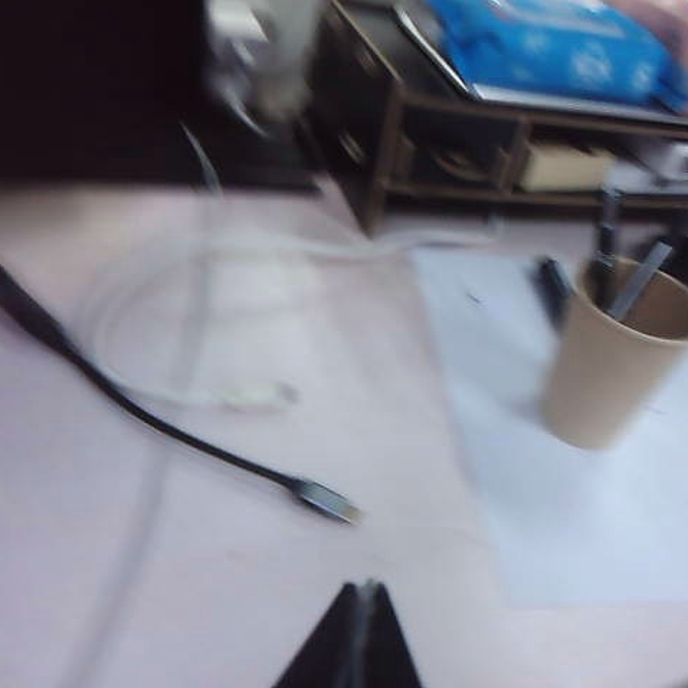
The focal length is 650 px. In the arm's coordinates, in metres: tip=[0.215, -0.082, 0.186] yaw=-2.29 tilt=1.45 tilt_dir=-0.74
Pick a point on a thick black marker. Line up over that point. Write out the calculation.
Thick black marker: pixel (551, 284)
Spot straight below the gripper: below the picture
Gap right in the picture ≈ 0.135 m
Gap up in the picture ≈ 0.380 m
Picture right, in the arm's axes = (cos(yaw), sin(yaw)) = (cos(-2.29), sin(-2.29)) = (-0.659, -0.752)
Picture up, in the arm's axes = (-sin(yaw), cos(yaw)) = (0.752, -0.659)
Move = gap right × picture right + gap up × picture up = 0.135 × (-0.659, -0.752) + 0.380 × (0.752, -0.659) = (0.197, -0.352) m
Target = tip + move = (0.215, -0.082) + (0.197, -0.352) = (0.412, -0.434) m
Distance to move = √(0.197² + (-0.352)²) = 0.403 m
Lined up before the move (within 0.02 m)? 0.403 ≥ 0.02, so no
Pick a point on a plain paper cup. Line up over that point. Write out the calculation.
Plain paper cup: pixel (621, 357)
Spot straight below the gripper: below the picture
Gap right in the picture ≈ 0.128 m
Gap up in the picture ≈ 0.213 m
Picture right, in the arm's axes = (cos(yaw), sin(yaw)) = (cos(-2.29), sin(-2.29)) = (-0.659, -0.752)
Picture up, in the arm's axes = (-sin(yaw), cos(yaw)) = (0.752, -0.659)
Move = gap right × picture right + gap up × picture up = 0.128 × (-0.659, -0.752) + 0.213 × (0.752, -0.659) = (0.076, -0.237) m
Target = tip + move = (0.215, -0.082) + (0.076, -0.237) = (0.291, -0.319) m
Distance to move = √(0.076² + (-0.237)²) = 0.249 m
Lined up before the move (within 0.02 m)? 0.249 ≥ 0.02, so no
